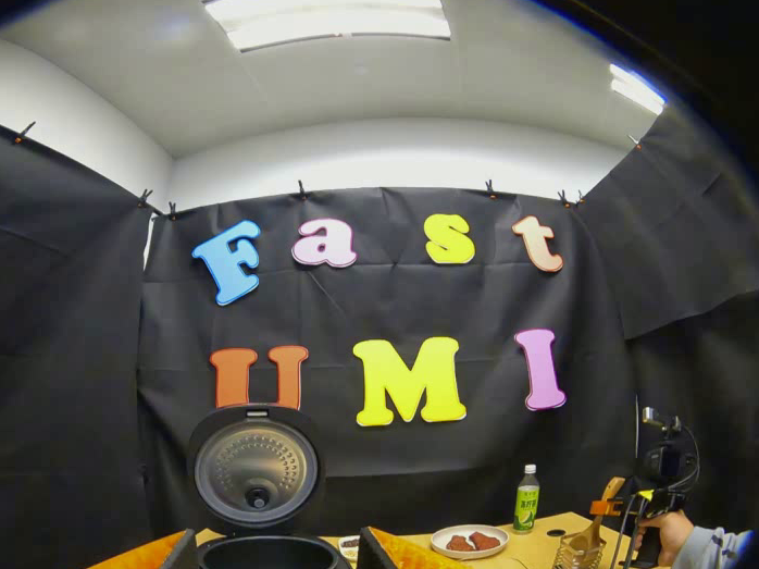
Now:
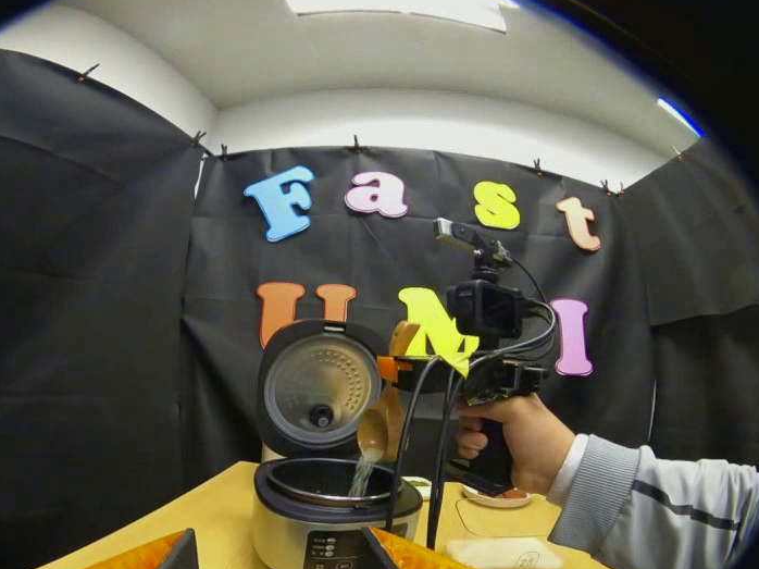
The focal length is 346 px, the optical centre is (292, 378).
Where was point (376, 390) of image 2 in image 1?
[312, 466]
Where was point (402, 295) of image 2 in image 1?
[357, 350]
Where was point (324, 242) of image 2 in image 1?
[274, 300]
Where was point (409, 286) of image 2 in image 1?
[363, 339]
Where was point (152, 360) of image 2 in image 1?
[113, 432]
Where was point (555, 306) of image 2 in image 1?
[519, 339]
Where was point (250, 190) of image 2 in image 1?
[198, 251]
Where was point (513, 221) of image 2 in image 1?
[468, 253]
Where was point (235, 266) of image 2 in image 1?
[188, 333]
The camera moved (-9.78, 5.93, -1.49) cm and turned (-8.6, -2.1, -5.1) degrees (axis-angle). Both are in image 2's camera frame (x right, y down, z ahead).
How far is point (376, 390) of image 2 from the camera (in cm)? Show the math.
Same point in image 1: (312, 466)
Lens distortion: too large to triangulate
Depth ≈ 54.6 cm
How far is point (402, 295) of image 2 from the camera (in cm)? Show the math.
Same point in image 1: (357, 350)
Lens distortion: too large to triangulate
Depth ≈ 102.2 cm
